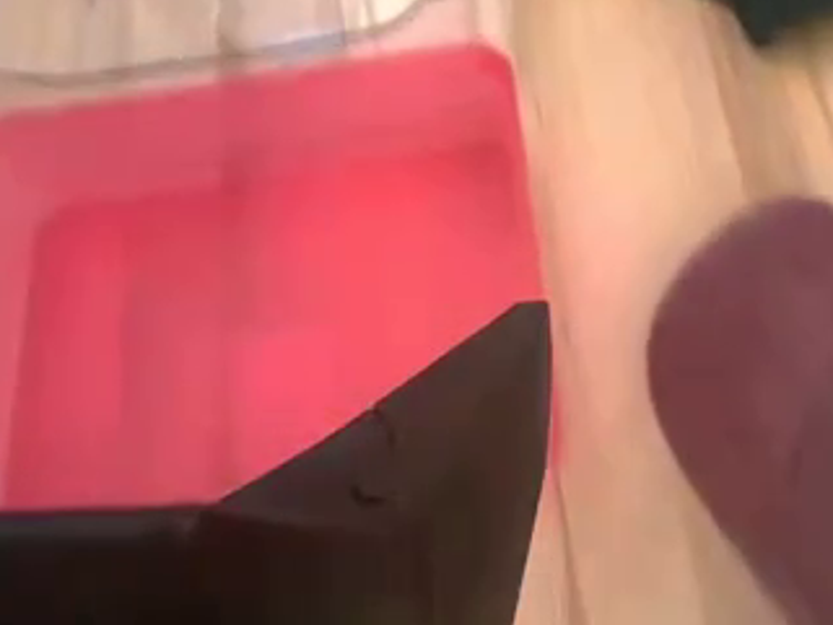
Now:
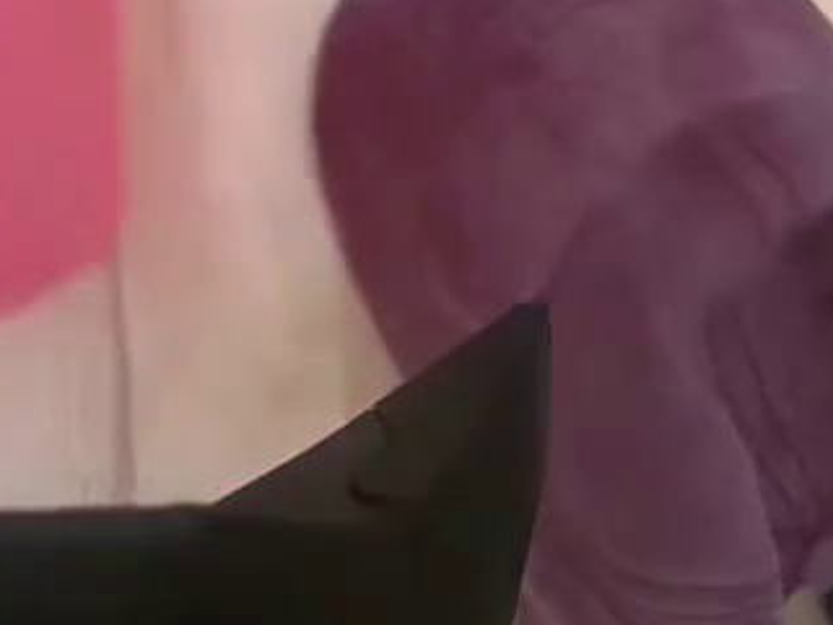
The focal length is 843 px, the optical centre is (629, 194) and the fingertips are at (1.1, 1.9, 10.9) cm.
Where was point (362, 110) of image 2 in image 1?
[676, 363]
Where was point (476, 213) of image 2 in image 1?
[747, 414]
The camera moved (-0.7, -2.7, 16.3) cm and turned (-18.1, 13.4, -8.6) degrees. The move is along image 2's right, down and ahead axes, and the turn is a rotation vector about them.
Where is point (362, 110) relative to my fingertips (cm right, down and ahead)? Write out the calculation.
Match in image 1: (676, 363)
Lens distortion: small
Corrected for the turn = (676, 363) rotated by (18.1, -13.4, 8.6) degrees = (471, 84)
Shift in x = 471 - 362 = 109 px
Pixels from centre = 471 - 629 = -158 px
Depth = (focal length * move right - pixels from centre * move ahead) / shift = (843 * (-0.7) - (-158) * 16.3) / 109 = (-590.1 - (-2575.4)) / 109 = 1985.3 / 109 = 18.2 cm
Right of the camera = (x - centre x) * depth / focal length = (362 - 629) * 18.2 / 843 = -5.8 cm
Down from the camera = (y - centre y) * depth / focal length = (110 - 194) * 18.2 / 843 = -1.8 cm
Offset = (right, down, depth) - fingertips = (-5.8, -1.8, 18.2) - (1.1, 1.9, 10.9) = (-6.9, -3.7, 7.3) cm
If I closed now, would that point be between the fingertips? no
